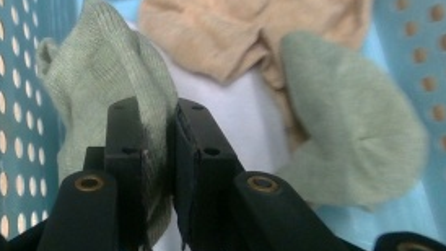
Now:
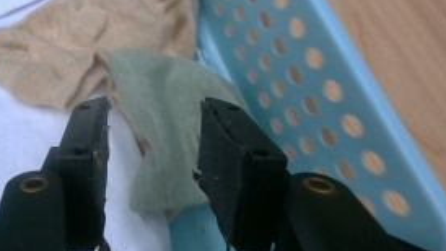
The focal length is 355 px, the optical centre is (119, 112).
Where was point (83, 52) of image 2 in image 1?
[242, 26]
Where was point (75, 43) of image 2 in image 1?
[232, 14]
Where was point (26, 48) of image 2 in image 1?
[181, 10]
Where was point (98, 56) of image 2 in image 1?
[262, 32]
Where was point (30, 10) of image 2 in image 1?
out of view
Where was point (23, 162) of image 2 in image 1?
hidden
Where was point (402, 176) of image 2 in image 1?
out of view
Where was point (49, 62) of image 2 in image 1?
[209, 30]
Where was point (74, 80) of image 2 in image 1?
[236, 54]
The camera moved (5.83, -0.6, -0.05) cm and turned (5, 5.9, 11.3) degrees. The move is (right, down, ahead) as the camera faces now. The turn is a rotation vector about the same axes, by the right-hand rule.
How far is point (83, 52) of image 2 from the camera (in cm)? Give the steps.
Match in image 1: (242, 26)
Lens distortion: small
Without the rotation = (242, 26) rotated by (-5, -5.9, -11.3) degrees = (185, 42)
Shift in x = 185 − 83 = 102 px
Pixels from centre = 185 − 119 = 66 px
Depth = (focal length × move right − pixels from centre × move ahead) / shift = (355 × 5.83 − 66 × (-0.05)) / 102 = (2069.65 − (-3.3)) / 102 = 2072.95 / 102 = 20.3 cm
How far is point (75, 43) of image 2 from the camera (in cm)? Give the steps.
Match in image 1: (232, 14)
Lens distortion: small
Without the rotation = (232, 14) rotated by (-5, -5.9, -11.3) degrees = (174, 33)
Shift in x = 174 − 75 = 99 px
Pixels from centre = 174 − 119 = 55 px
Depth = (focal length × move right − pixels from centre × move ahead) / shift = (355 × 5.83 − 55 × (-0.05)) / 99 = (2069.65 − (-2.75)) / 99 = 2072.4 / 99 = 20.9 cm
